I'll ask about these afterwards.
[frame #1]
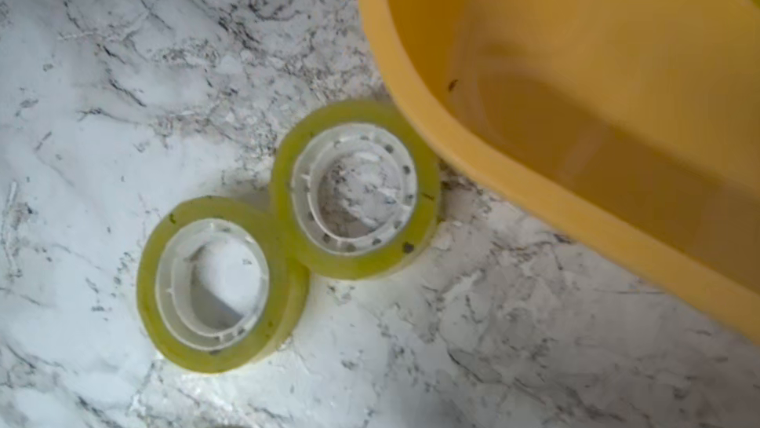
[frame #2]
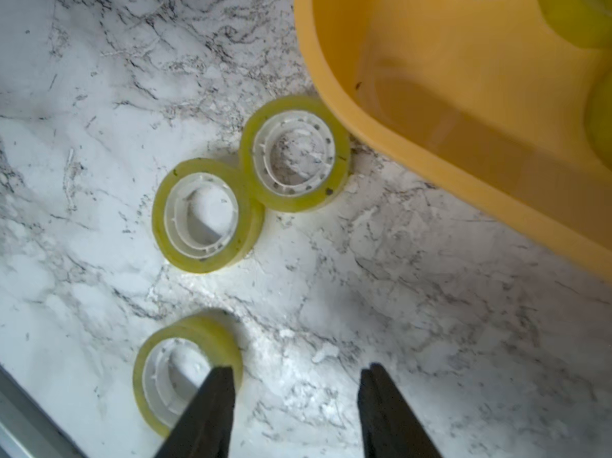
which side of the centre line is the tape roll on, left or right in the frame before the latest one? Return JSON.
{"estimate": "left"}

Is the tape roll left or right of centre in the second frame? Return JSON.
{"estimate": "left"}

